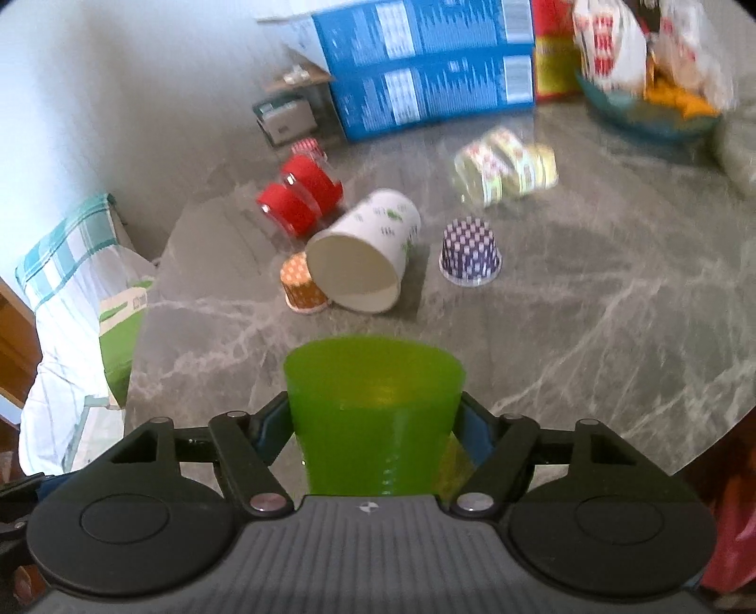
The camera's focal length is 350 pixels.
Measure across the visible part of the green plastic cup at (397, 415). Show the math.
Actual span: about 5.7 cm
Opposite edges: (291, 415), (456, 415)
Span in pixels = 456 - 291 = 165 px
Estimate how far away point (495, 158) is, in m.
0.26
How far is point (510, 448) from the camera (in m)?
0.08
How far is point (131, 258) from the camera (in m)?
0.65
